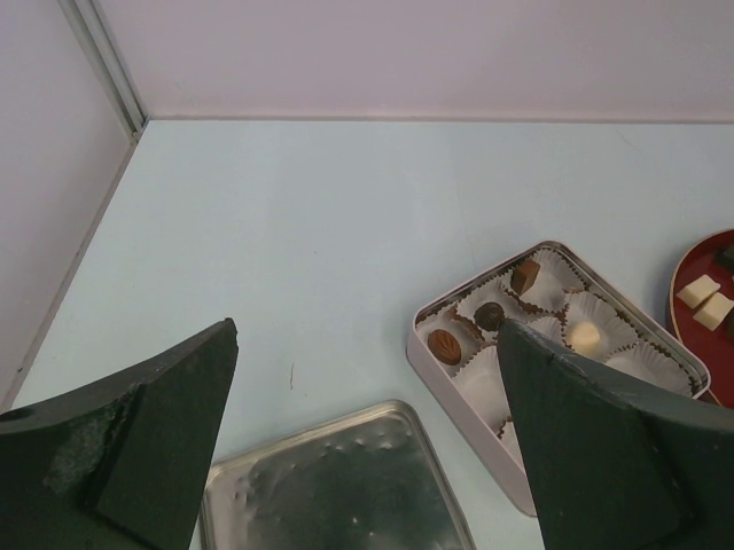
| distance camera to the spot at [634, 473] | 2.8 inches |
| measured distance the spot at [59, 256] to the spot at [538, 33] | 24.6 inches |
| Euclidean distance the spot at [434, 212] to the spot at [634, 473] | 18.4 inches |
| 3D dist the spot at [541, 65] to the spot at [400, 87] | 7.4 inches |
| depth at the spot at [463, 138] | 24.1 inches |
| larger camera distance the spot at [59, 256] or the spot at [541, 65] | The spot at [541, 65] |
